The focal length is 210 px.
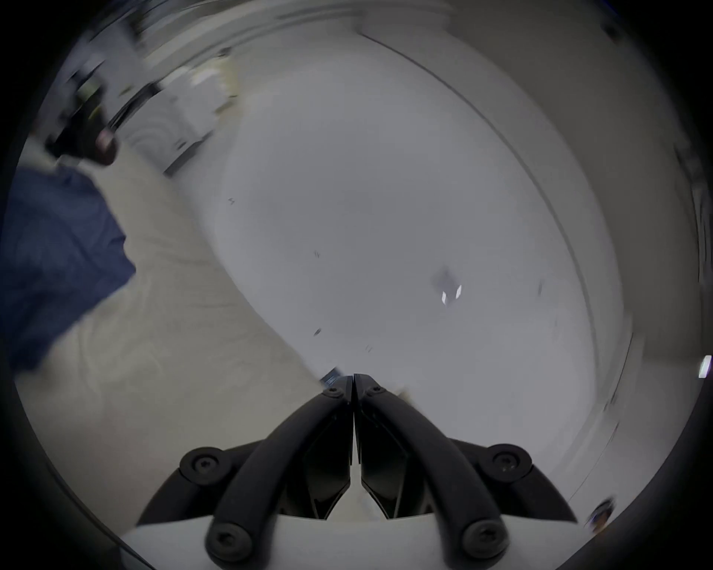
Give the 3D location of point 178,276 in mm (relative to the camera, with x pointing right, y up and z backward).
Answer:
(-571, 29, -515)

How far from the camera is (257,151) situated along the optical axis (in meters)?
1.155

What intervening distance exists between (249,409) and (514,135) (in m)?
2.841

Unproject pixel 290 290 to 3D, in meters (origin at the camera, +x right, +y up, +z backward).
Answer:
(-0.372, -0.030, -1.151)

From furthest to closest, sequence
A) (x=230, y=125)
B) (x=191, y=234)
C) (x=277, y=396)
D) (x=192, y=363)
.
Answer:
(x=230, y=125), (x=191, y=234), (x=277, y=396), (x=192, y=363)

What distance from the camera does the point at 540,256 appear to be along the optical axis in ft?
4.841

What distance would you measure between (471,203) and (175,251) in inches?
69.63

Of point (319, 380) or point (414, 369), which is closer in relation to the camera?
point (319, 380)

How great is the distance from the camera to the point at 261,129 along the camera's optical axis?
1.163 m

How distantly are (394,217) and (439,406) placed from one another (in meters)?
1.311

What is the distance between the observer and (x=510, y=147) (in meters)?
1.463

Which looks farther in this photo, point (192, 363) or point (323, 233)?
point (323, 233)

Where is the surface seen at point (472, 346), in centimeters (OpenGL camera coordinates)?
(81.6, -43.1, -131.0)

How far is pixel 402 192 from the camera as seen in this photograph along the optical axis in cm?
127.5

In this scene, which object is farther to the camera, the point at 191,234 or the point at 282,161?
the point at 282,161

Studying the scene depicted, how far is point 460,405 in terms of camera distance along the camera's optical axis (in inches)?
50.00

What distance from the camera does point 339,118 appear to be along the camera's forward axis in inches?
48.74

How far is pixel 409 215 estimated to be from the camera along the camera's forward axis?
1275mm

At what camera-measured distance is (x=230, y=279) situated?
39.66 inches

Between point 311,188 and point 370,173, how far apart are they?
0.399 m

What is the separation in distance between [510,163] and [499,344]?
1.703 metres

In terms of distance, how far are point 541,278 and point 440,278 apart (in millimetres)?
1195

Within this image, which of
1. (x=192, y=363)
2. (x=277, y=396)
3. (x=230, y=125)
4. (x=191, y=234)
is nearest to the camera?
(x=192, y=363)
